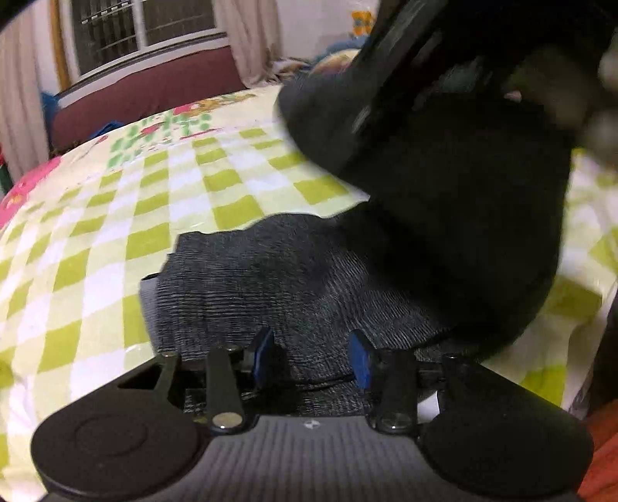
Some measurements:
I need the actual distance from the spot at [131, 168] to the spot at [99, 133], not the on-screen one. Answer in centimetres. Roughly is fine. 143 cm.
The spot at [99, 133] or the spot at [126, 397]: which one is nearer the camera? The spot at [126, 397].
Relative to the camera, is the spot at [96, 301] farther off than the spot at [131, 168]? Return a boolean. False
